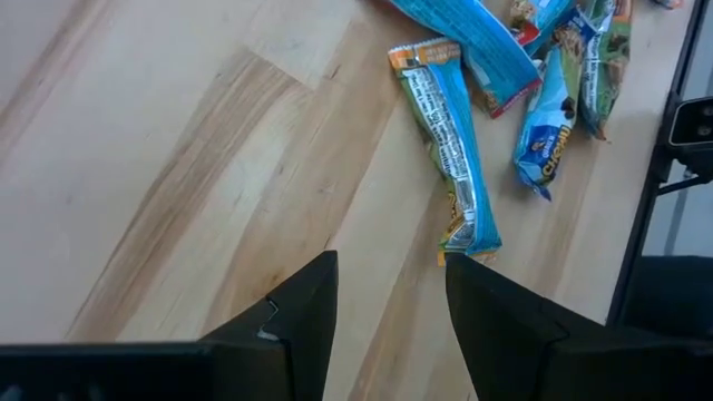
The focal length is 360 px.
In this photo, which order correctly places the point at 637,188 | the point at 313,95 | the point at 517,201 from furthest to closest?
1. the point at 637,188
2. the point at 517,201
3. the point at 313,95

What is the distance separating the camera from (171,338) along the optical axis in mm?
157

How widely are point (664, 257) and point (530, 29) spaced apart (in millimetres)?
236

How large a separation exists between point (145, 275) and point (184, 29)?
11.0cm

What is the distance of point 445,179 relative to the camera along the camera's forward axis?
21.1cm

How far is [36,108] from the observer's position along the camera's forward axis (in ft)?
0.455

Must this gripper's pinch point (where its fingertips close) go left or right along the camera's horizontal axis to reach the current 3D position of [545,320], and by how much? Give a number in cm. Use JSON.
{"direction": "right", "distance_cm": 2.4}

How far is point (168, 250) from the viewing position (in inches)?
6.18

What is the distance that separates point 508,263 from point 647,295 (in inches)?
6.12

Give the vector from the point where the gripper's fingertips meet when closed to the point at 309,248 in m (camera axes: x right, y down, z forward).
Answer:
(-0.036, 0.004, 0.073)

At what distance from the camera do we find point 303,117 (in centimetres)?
18.2

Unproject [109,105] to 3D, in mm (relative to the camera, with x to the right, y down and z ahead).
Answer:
(-104, -41, 148)

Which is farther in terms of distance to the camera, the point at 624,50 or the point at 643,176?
the point at 643,176

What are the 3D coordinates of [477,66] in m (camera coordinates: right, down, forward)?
(0.068, -0.079, 0.206)

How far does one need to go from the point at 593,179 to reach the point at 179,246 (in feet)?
0.933

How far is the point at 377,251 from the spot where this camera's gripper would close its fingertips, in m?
0.089

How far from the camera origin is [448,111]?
19.2cm

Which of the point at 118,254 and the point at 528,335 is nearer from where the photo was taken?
the point at 528,335

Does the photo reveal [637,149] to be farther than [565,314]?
Yes

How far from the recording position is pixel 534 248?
0.809 ft

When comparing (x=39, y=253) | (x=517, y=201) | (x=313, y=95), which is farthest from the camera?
(x=517, y=201)

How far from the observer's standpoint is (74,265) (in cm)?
14.3

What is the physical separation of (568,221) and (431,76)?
6.05 inches

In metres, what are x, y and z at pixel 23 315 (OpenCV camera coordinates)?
(-0.129, 0.043, 0.137)

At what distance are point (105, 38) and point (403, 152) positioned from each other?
0.148 m

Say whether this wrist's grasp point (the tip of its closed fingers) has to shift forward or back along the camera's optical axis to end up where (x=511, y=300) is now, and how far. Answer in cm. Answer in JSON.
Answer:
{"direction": "back", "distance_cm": 3.6}

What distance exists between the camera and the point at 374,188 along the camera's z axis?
198 millimetres
